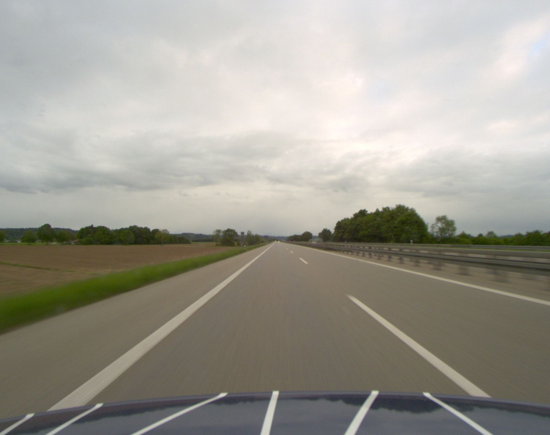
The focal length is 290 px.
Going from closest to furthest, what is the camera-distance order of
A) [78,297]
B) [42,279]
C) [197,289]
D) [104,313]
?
[104,313], [78,297], [197,289], [42,279]

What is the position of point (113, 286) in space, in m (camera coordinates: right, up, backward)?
(-5.28, -2.28, -9.49)

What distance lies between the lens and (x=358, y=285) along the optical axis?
10322mm

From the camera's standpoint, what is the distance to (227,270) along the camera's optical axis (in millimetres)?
17150

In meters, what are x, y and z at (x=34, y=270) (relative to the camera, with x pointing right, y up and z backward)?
(-28.18, -6.30, -34.26)

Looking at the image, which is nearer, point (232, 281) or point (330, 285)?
point (330, 285)

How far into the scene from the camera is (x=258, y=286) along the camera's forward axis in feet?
34.2

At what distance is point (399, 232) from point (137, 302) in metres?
65.2

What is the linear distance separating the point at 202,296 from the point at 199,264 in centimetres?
1080

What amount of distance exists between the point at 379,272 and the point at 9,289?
26026 mm

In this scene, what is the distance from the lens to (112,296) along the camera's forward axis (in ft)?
29.6

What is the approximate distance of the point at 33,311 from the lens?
6301 millimetres

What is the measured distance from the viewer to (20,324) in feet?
19.2

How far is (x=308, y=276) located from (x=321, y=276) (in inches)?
23.3

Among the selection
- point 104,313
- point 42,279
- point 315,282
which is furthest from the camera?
point 42,279

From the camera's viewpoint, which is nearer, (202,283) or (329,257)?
(202,283)

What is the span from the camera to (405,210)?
70646 mm

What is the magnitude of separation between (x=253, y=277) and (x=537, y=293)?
32.7 ft

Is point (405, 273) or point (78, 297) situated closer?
point (78, 297)

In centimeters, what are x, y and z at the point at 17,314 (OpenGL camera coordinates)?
(-540, -205, -606)

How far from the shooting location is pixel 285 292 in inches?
362

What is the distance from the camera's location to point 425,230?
6051cm

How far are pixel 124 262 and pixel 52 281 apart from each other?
2463cm
